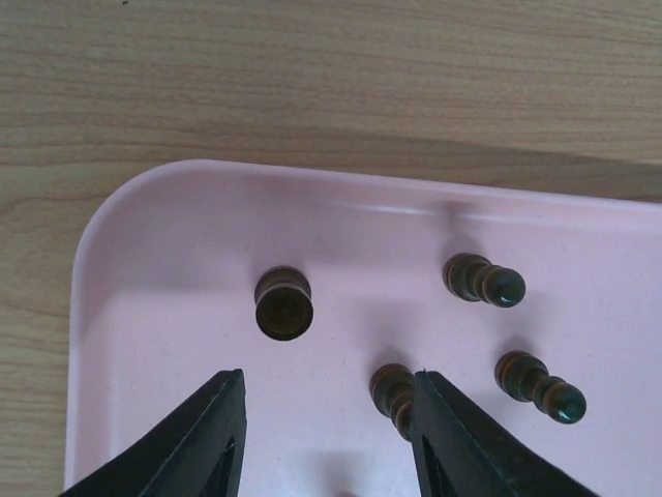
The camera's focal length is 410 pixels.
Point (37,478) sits 5 inches from the camera.
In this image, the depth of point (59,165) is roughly 5 inches.
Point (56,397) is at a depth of 5 inches.
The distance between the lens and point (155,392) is 5 inches.
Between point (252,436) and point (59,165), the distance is 4 inches.
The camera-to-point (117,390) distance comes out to 5 inches.
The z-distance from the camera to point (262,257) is 5 inches.
